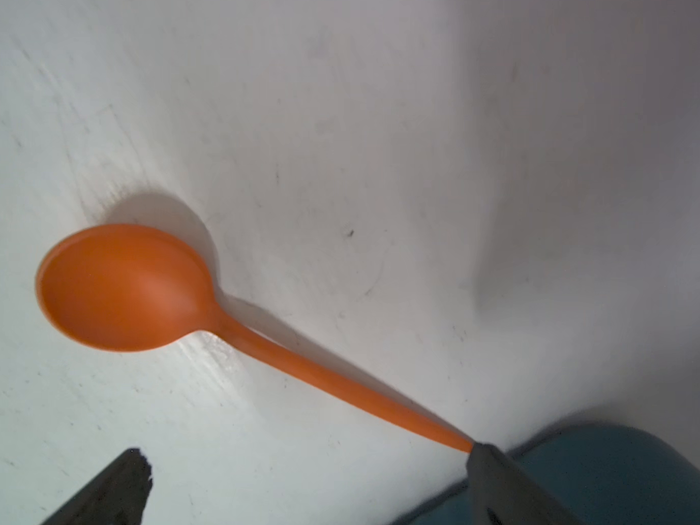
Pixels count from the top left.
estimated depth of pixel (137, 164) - 0.089 m
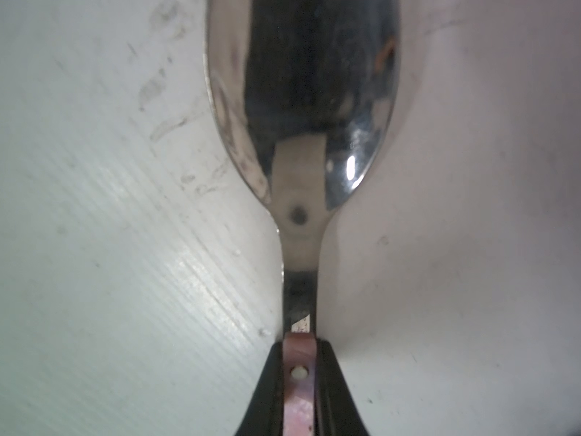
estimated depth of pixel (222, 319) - 0.089 m
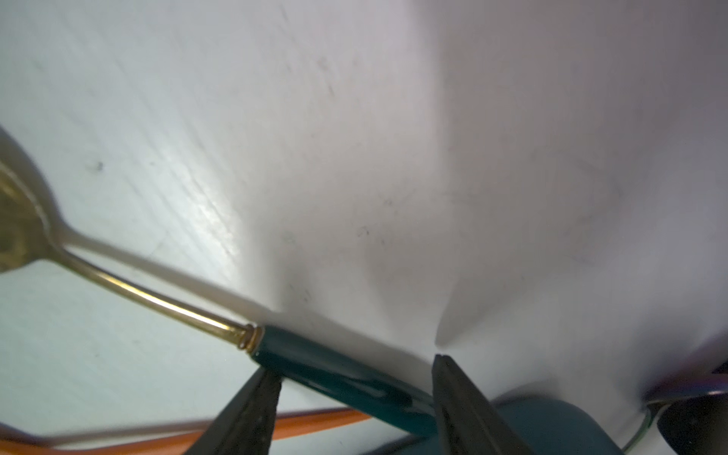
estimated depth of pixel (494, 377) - 0.115 m
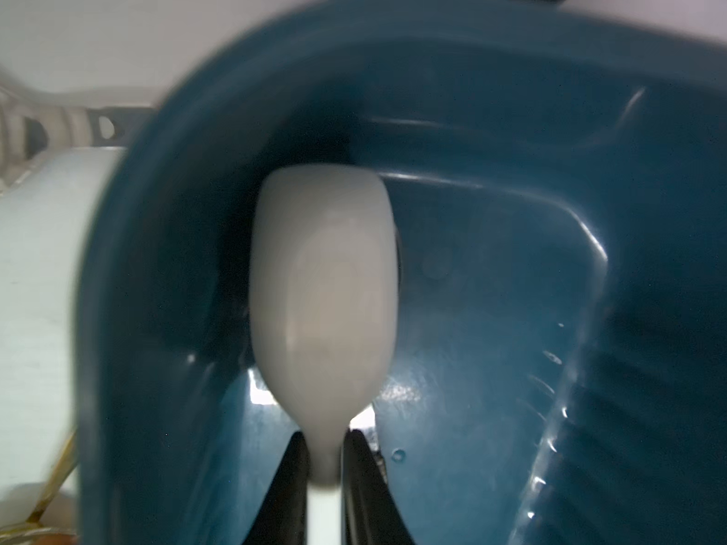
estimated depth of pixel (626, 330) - 0.122 m
